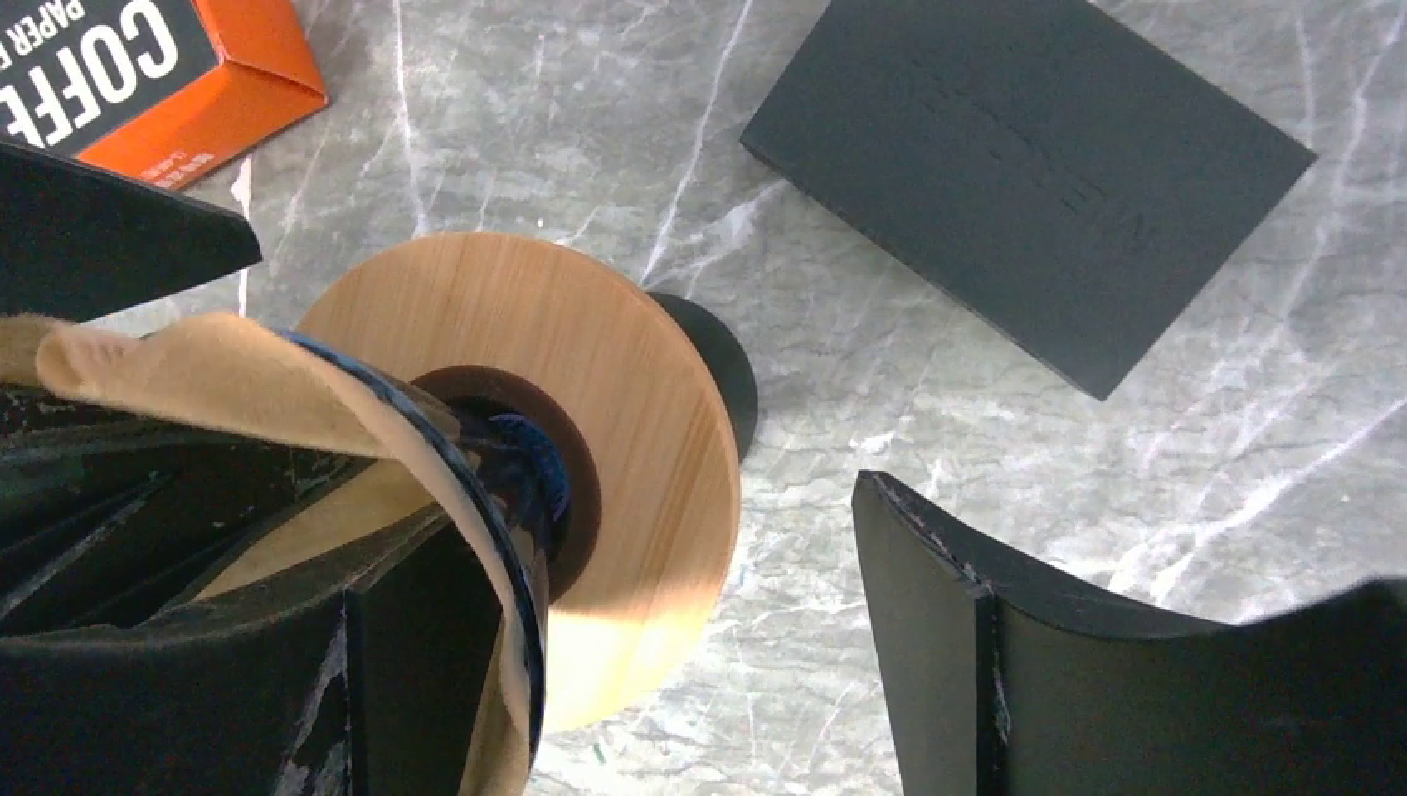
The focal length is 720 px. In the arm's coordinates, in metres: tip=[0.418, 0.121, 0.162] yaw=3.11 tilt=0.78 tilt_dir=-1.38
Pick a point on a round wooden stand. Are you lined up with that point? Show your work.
Round wooden stand: at (485, 314)
Going straight down, the gripper lands at: (697, 476)
Gap right in the picture ≈ -0.048 m
Gap up in the picture ≈ 0.034 m
Picture right, in the arm's axes = (cos(yaw), sin(yaw)) = (cos(3.11), sin(3.11)) = (-1.000, 0.032)
Picture up, in the arm's axes = (-sin(yaw), cos(yaw)) = (-0.032, -1.000)
Move = gap right × picture right + gap up × picture up = -0.048 × (-1.000, 0.032) + 0.034 × (-0.032, -1.000) = (0.047, -0.036) m
Target = tip + move = (0.418, 0.121) + (0.047, -0.036) = (0.465, 0.085) m
Length of the move = √(0.047² + (-0.036)²) = 0.059 m
Lined up (within 0.02 m)? 0.059 ≥ 0.02, so no
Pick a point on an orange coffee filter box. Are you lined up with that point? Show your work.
Orange coffee filter box: at (148, 83)
Going straight down, the gripper lands at: (697, 476)
Gap right in the picture ≈ -0.236 m
Gap up in the picture ≈ 0.123 m
Picture right, in the arm's axes = (cos(yaw), sin(yaw)) = (cos(3.11), sin(3.11)) = (-1.000, 0.032)
Picture up, in the arm's axes = (-sin(yaw), cos(yaw)) = (-0.032, -1.000)
Move = gap right × picture right + gap up × picture up = -0.236 × (-1.000, 0.032) + 0.123 × (-0.032, -1.000) = (0.232, -0.131) m
Target = tip + move = (0.418, 0.121) + (0.232, -0.131) = (0.650, -0.010) m
Length of the move = √(0.232² + (-0.131)²) = 0.266 m
Lined up (within 0.02 m)? 0.266 ≥ 0.02, so no
